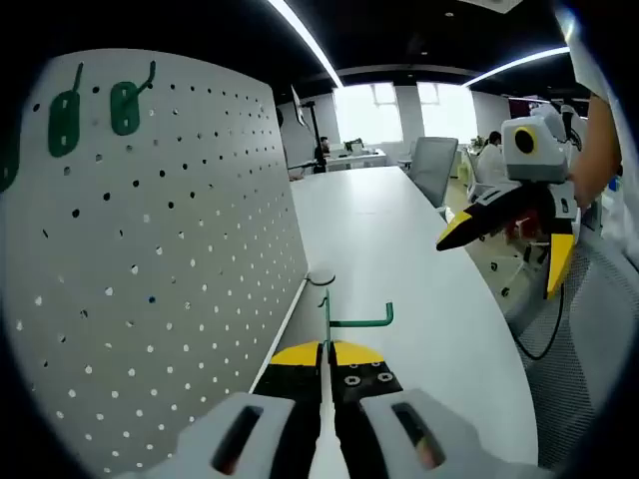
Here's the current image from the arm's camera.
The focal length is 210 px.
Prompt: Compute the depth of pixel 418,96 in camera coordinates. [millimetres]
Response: Roughly 4282 millimetres.

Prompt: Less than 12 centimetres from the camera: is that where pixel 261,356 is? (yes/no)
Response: no

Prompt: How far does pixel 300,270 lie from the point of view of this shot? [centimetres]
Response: Depth: 39.7 centimetres.

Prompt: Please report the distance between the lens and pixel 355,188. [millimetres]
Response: Somewhere near 1100 millimetres.

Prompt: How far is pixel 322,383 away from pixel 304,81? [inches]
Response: Best guess: 211.4 inches.

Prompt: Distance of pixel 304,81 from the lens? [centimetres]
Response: That's 383.7 centimetres.

